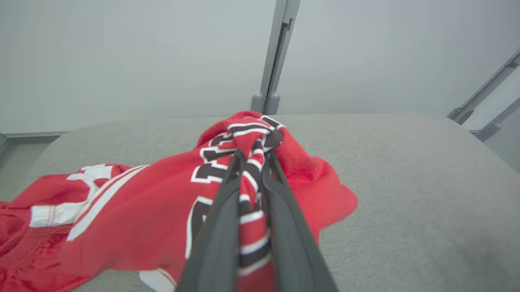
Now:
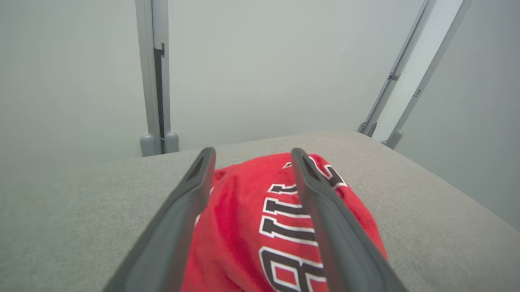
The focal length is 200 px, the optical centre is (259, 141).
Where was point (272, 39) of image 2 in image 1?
[388, 15]
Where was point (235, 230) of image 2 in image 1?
moved
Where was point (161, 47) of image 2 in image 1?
[288, 21]
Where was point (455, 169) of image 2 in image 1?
out of view
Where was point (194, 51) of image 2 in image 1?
[313, 26]
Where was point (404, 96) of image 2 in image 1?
[517, 88]
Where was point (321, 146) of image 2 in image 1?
[414, 130]
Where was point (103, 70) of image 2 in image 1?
[242, 40]
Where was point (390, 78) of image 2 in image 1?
[507, 65]
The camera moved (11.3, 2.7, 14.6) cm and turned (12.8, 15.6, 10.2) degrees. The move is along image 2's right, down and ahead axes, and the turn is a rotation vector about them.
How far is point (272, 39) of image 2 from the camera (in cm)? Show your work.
Match in image 1: (388, 15)
Lens distortion: too large to triangulate
Depth by eye ≈ 62.5 cm
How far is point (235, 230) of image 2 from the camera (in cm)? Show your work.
Match in image 1: it moved, so can't triangulate
Depth by eye ≈ 14.6 cm
